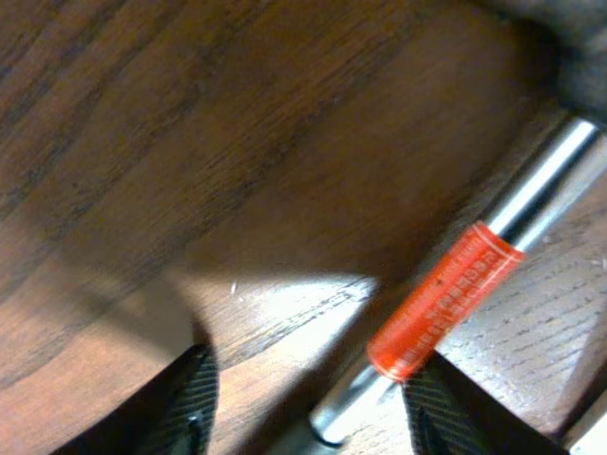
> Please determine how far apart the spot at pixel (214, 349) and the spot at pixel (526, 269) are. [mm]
70
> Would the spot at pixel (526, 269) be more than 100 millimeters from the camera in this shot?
Nope
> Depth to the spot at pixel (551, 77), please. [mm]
64
